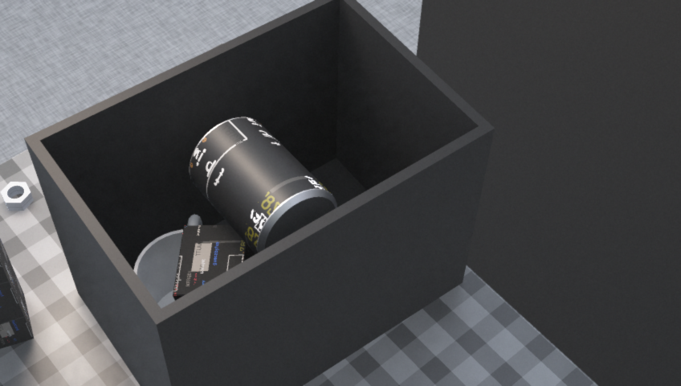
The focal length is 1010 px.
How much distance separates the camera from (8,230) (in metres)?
0.99

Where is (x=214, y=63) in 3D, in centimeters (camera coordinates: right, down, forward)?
(-10.4, -10.7, 83.2)

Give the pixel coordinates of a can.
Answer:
[256,182]

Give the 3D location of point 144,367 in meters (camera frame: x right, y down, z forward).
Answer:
(-0.157, 0.139, 0.812)

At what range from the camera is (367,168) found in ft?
3.26

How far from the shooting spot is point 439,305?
37.11 inches

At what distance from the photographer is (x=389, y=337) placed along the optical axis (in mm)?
921

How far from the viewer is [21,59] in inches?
81.30

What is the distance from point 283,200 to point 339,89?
242mm

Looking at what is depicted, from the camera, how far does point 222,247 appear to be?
2.681 ft

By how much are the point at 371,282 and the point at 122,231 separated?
0.24 m

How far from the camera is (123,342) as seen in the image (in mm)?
847

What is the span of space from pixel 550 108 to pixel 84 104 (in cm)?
103.9

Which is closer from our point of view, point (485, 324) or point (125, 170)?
point (125, 170)

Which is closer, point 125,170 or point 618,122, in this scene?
point 125,170

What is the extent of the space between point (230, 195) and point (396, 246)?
14.2cm

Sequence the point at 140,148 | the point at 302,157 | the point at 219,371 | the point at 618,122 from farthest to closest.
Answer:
the point at 618,122
the point at 302,157
the point at 140,148
the point at 219,371

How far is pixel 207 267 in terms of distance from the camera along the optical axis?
2.652 ft
